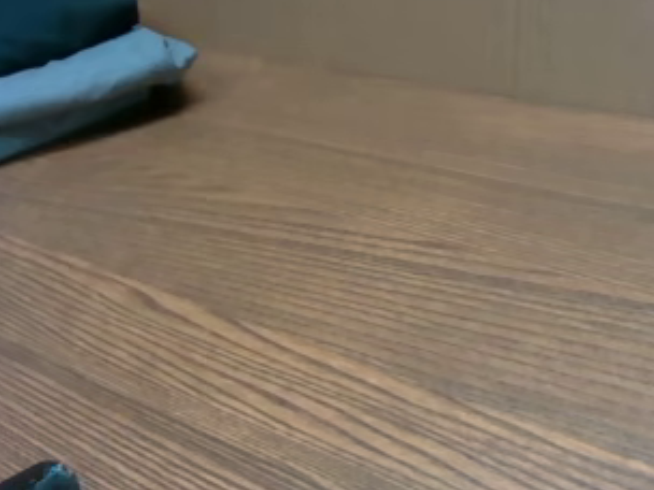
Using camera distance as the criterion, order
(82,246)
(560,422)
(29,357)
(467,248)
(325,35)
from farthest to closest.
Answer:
1. (325,35)
2. (82,246)
3. (467,248)
4. (29,357)
5. (560,422)

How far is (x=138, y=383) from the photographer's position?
368mm

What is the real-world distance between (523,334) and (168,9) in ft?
2.078

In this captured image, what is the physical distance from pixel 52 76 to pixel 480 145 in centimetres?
35.5

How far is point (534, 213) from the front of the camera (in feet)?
1.539

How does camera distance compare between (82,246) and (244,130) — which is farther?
(244,130)

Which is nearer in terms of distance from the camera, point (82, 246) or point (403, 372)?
point (403, 372)

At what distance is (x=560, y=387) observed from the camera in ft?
1.090

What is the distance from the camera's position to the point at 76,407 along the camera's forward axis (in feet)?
1.181

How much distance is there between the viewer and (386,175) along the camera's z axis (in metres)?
0.534

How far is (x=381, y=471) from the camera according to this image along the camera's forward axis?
0.304m

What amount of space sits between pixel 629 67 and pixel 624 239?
0.682ft

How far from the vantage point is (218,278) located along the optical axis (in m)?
0.441

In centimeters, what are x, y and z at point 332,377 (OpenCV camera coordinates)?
(0.4, 6.7, 35.7)

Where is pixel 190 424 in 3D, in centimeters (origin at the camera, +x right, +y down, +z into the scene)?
(-6.4, 8.5, 34.1)

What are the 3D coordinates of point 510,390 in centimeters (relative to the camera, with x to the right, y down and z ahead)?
(9.1, 7.1, 33.5)

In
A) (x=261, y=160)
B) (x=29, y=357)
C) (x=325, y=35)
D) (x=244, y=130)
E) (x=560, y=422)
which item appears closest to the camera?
(x=560, y=422)

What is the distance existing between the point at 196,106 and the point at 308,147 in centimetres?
15.7

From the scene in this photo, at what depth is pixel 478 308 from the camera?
390 mm

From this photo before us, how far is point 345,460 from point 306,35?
533mm

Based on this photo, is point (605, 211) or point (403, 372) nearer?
point (403, 372)

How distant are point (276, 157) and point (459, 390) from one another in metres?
0.296

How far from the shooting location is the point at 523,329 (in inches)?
14.57
